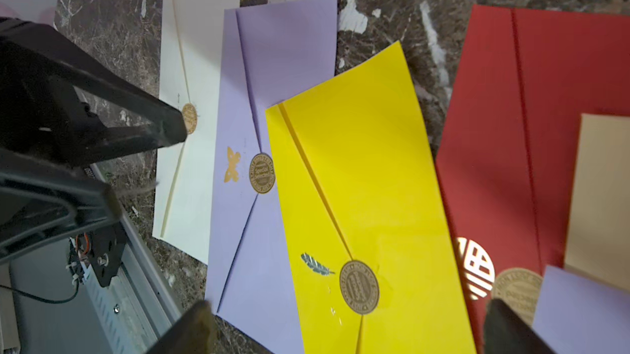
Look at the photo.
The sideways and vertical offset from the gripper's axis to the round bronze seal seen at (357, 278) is 0.2 inches to the right and 2.7 inches down.
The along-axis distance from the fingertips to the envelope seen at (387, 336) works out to 2.0 inches.
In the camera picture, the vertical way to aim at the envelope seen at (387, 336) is down.
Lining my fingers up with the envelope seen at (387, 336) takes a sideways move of 0.8 inches to the right.
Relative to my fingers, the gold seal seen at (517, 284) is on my right.
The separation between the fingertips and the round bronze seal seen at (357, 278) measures 3.9 inches.
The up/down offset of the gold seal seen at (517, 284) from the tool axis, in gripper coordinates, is 1.2 inches down.
